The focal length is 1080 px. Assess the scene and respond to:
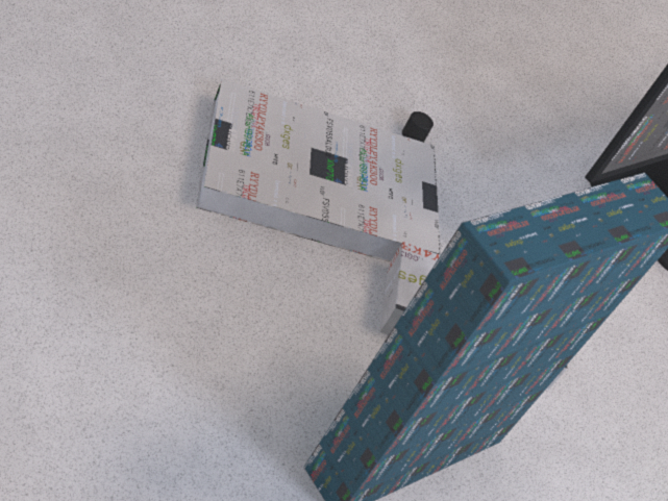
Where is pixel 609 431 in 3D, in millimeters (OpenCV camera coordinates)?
(264, 174, 1029)

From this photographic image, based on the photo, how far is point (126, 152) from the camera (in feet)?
3.432

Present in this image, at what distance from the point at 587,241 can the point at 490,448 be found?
12.43 inches

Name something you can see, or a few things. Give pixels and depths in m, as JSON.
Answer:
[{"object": "box", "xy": [490, 334], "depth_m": 0.710}, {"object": "book", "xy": [318, 175], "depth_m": 1.078}, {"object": "cylinder", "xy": [418, 126], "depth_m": 1.200}]

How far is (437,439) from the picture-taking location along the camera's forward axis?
2.752ft

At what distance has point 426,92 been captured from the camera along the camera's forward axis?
1297 millimetres

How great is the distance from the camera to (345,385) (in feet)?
3.119

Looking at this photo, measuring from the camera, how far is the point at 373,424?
790mm

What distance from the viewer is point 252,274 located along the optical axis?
0.999m

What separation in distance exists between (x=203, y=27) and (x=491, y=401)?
1.948ft

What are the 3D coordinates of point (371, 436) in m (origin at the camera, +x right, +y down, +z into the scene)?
(0.028, 0.138, 0.796)

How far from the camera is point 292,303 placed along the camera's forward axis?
3.257 ft

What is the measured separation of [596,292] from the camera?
771mm
